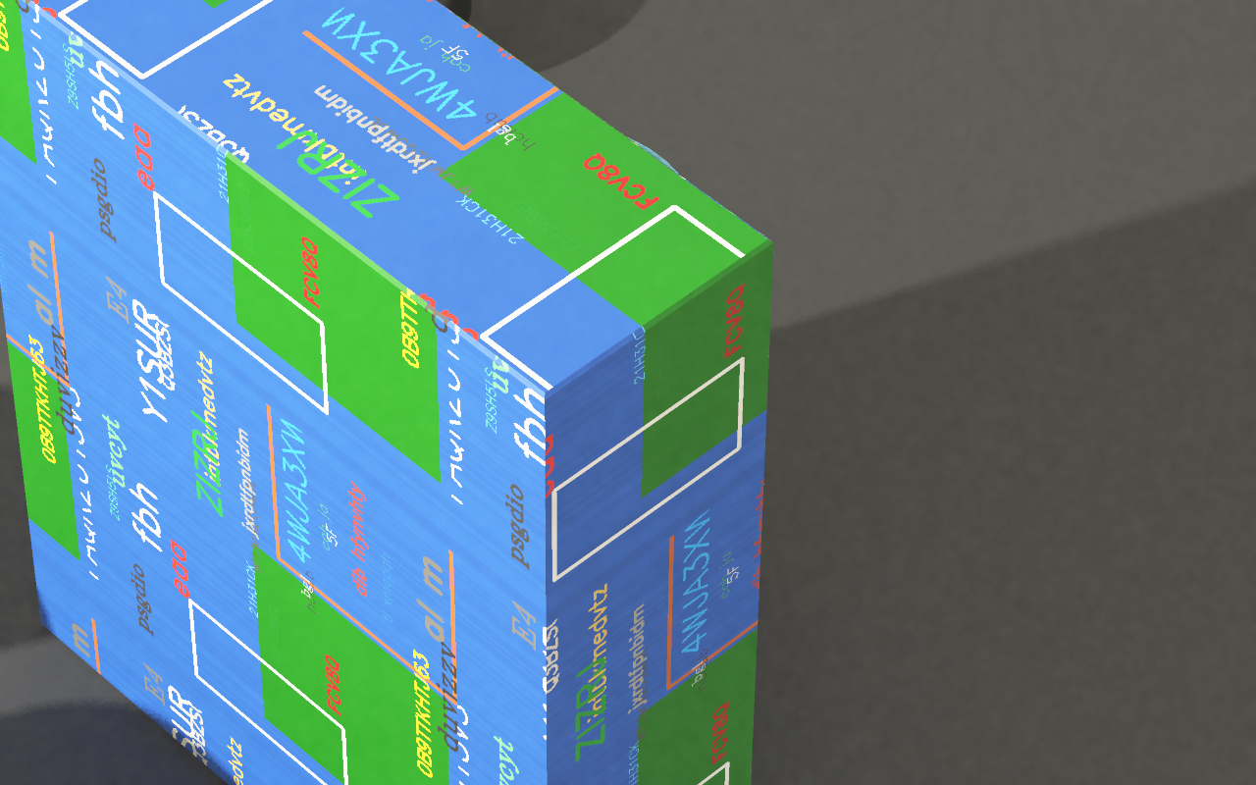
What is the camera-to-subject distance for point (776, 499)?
1145 mm

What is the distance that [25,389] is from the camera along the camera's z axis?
1054 mm

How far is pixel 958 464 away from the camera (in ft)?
3.78

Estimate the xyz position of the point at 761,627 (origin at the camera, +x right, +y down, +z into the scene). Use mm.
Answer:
(31, 54, 1117)

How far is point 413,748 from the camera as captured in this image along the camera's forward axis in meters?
1.00

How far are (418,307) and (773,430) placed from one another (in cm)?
26.9

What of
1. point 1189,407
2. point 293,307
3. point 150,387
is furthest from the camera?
point 1189,407

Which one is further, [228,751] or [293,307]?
[228,751]

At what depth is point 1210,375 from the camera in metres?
1.17

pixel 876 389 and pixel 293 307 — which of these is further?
pixel 876 389

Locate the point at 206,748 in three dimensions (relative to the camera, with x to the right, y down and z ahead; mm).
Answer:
(-94, 79, 1082)

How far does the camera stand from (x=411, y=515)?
3.112ft

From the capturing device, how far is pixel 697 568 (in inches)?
37.85

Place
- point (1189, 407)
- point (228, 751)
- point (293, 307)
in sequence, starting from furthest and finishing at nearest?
point (1189, 407) → point (228, 751) → point (293, 307)

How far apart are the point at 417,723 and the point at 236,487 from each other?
0.201ft

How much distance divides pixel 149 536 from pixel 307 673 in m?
0.05

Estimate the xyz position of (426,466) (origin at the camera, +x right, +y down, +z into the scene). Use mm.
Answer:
(-39, 14, 933)

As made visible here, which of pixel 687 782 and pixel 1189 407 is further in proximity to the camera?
pixel 1189 407

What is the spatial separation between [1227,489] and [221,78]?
1.027 ft

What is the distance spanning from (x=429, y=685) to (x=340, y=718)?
0.04 meters

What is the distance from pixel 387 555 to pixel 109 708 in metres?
0.16

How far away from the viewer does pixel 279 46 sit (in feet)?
3.11

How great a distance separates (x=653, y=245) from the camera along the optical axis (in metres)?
0.91
